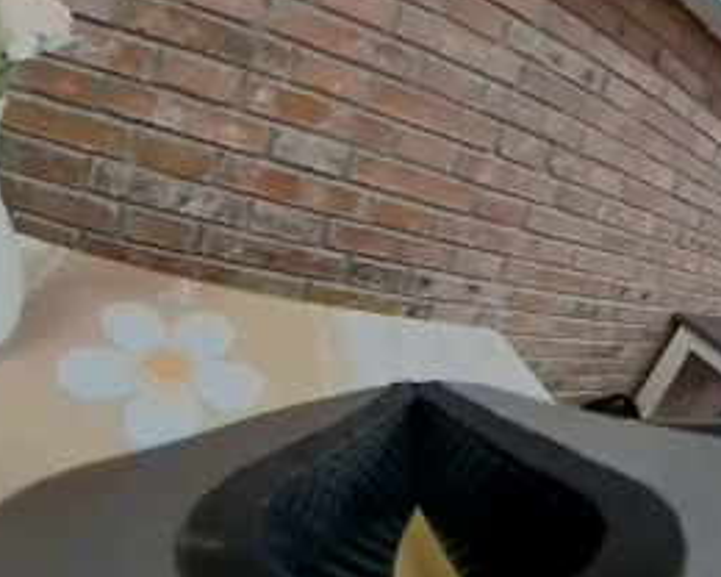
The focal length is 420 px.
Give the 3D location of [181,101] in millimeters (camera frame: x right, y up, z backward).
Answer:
(-258, 251, -530)

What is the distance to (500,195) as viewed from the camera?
72.9 centimetres

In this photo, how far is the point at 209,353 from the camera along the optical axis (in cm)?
41.9

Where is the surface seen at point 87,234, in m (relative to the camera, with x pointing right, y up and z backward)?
(-0.424, 0.065, -0.600)

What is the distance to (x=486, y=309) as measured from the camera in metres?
0.866

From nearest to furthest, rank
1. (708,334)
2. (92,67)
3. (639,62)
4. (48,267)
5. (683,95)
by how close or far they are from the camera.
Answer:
1. (48,267)
2. (92,67)
3. (639,62)
4. (683,95)
5. (708,334)

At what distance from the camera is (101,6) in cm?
43.6

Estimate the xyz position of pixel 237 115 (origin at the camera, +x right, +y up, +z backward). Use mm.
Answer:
(-182, 241, -557)

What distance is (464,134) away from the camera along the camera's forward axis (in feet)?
2.128

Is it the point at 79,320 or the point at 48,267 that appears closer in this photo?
the point at 79,320

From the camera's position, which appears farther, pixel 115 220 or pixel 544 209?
pixel 544 209

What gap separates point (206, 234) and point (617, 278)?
923 mm

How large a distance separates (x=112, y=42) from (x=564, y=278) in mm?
955

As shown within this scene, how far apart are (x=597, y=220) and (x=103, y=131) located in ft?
3.080

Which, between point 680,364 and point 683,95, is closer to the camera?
point 683,95

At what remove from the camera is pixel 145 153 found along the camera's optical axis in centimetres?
55.7

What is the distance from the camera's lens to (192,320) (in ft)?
1.478

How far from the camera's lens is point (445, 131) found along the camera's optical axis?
0.639 m

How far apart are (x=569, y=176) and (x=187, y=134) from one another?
2.278 feet

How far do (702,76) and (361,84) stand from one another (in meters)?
0.825

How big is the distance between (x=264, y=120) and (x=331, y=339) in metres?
0.324

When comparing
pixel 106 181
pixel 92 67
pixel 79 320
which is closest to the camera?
pixel 79 320

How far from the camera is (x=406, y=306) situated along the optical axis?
807 millimetres
